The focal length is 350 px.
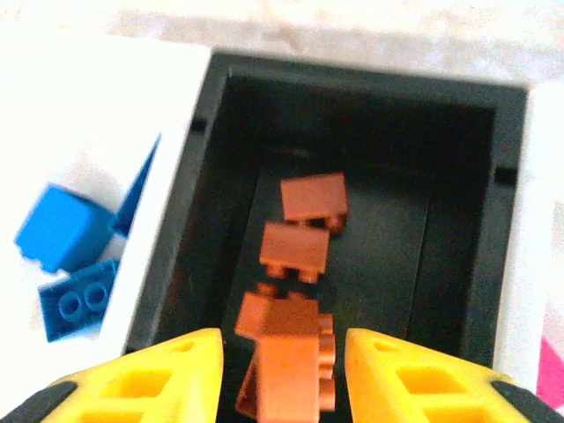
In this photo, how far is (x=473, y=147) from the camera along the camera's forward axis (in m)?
0.13

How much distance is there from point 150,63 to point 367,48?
0.14 meters

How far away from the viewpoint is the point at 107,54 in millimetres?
154

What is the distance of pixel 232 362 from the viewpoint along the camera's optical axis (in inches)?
7.25

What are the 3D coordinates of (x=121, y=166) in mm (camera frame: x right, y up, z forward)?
(-105, 32, 226)

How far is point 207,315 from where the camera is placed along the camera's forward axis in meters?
0.17

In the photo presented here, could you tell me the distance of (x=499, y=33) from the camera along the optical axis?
0.21 meters

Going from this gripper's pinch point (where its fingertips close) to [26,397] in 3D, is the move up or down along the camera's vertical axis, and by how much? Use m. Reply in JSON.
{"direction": "down", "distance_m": 0.075}

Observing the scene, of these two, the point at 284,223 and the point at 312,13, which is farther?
the point at 312,13

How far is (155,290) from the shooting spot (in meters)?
0.13

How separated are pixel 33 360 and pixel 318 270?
0.19 metres

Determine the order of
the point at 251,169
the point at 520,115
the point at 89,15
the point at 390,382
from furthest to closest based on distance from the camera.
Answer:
1. the point at 89,15
2. the point at 251,169
3. the point at 520,115
4. the point at 390,382

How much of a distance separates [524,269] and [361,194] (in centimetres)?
9.8

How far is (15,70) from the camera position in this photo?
0.26m

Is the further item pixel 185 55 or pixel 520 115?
pixel 185 55

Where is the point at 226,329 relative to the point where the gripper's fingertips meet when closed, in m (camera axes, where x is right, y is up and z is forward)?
(-0.031, -0.027, 0.096)

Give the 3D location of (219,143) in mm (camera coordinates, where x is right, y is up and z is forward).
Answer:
(-26, 30, 144)

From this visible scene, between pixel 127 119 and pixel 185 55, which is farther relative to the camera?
pixel 127 119

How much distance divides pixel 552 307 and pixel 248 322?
152 millimetres

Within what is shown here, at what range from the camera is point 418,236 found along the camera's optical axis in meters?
0.19

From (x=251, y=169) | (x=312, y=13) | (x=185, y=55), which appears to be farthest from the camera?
(x=312, y=13)

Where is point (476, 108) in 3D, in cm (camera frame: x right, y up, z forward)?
(6.9, 3.8, 12.3)

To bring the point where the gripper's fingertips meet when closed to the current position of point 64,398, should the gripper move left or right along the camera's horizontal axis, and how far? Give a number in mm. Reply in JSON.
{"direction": "left", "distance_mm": 38}

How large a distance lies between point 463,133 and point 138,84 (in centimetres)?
14.6

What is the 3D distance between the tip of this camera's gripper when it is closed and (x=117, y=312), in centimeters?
7.0

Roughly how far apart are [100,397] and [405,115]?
134 mm

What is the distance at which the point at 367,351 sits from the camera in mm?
75
